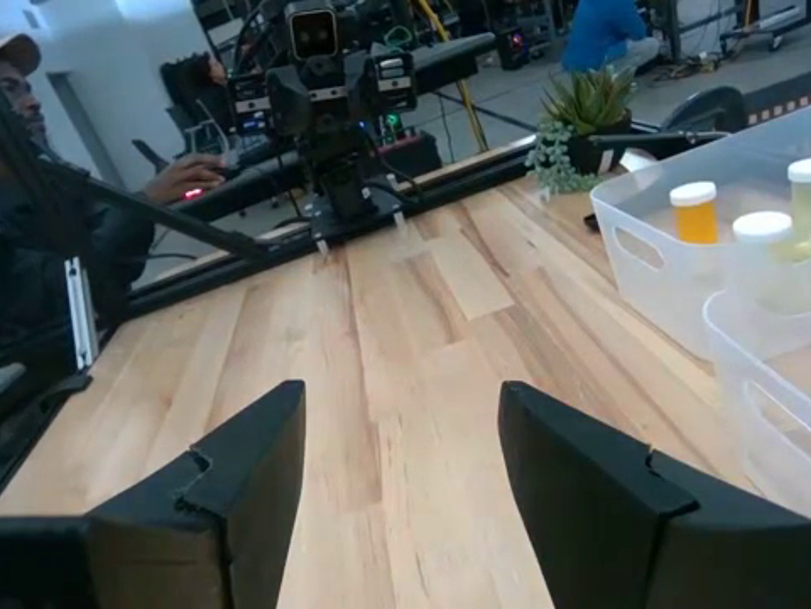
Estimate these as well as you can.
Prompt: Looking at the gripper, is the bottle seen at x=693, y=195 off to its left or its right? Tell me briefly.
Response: The answer is right.

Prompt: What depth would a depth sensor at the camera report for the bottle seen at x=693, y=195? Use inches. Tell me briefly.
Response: Roughly 14.1 in.

